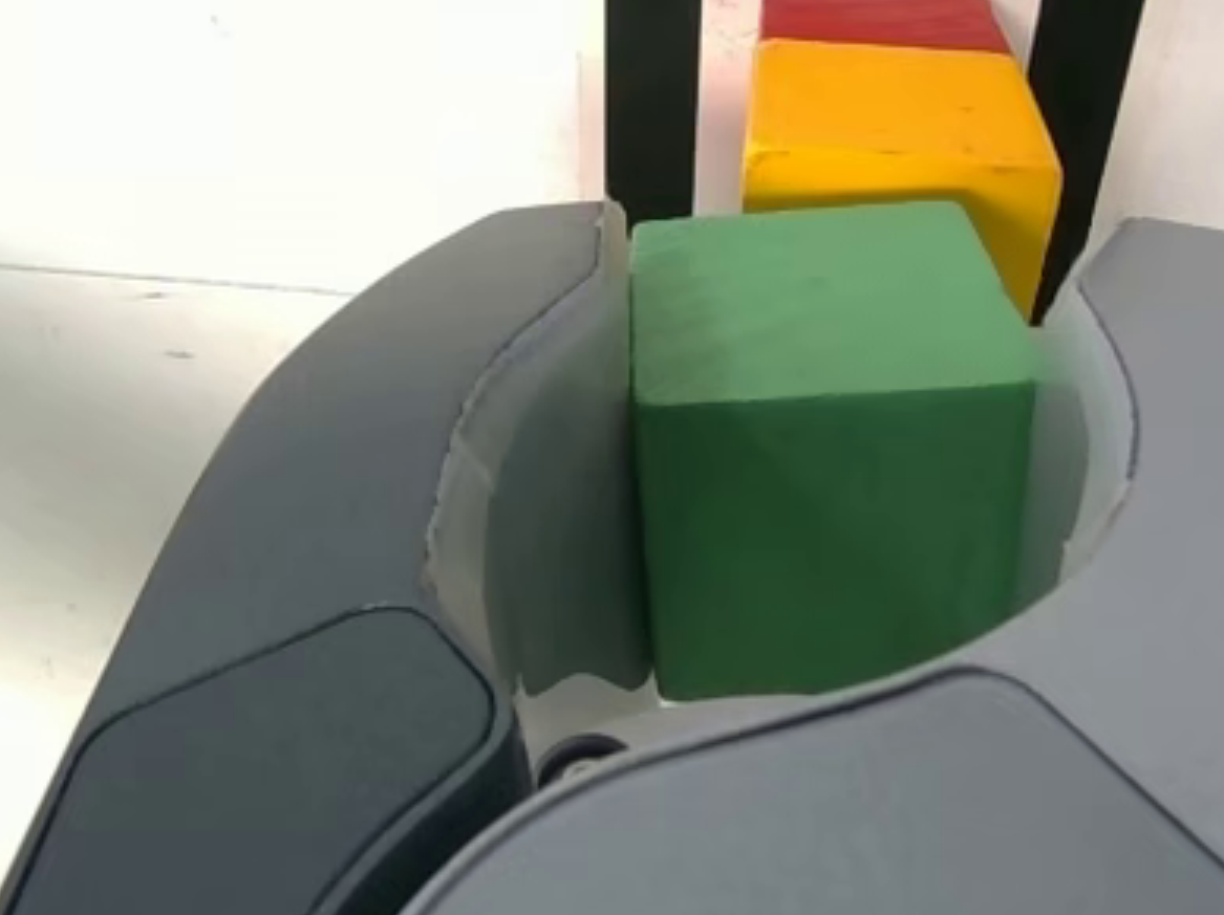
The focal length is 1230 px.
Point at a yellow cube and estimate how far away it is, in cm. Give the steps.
Position in the image: (851, 121)
Opposite edges: (747, 155), (1057, 190)
Size in pixels = √((1057 − 747)² + (190 − 155)²) = 312 px
True size ≈ 3.9 cm
Depth = focal length × true size ÷ size in pixels = 1230 × 3.9 ÷ 312 = 15.4 cm
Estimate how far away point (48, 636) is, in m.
0.350
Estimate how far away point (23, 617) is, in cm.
34.7
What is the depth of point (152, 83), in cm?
25.0
